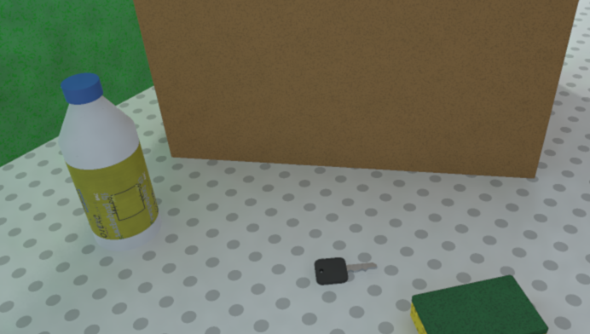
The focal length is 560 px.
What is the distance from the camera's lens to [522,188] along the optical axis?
56.4 centimetres

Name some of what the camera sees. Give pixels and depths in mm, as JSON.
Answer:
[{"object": "key", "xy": [337, 270], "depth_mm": 487}, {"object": "bottle", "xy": [107, 167], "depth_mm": 474}, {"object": "sponge", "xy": [477, 322], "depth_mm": 409}]

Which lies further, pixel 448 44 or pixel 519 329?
pixel 448 44

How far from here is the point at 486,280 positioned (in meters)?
0.440

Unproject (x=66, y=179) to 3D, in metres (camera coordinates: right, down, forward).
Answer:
(-0.253, 0.014, 0.627)

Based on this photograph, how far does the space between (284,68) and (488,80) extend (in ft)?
0.643

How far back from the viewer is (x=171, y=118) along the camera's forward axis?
0.615 m

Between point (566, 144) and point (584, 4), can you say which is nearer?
point (566, 144)

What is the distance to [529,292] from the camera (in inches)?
18.01

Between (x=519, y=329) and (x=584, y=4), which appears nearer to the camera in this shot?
(x=519, y=329)

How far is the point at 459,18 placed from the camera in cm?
49.0

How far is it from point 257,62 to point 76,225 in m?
0.244

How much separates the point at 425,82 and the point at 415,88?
11 millimetres

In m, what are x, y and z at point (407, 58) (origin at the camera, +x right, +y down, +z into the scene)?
(0.105, -0.102, 0.522)

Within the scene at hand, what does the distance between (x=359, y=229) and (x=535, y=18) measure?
0.802 feet

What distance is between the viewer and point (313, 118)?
0.581 metres

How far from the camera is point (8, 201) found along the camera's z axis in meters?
0.602

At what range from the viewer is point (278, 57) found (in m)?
0.546
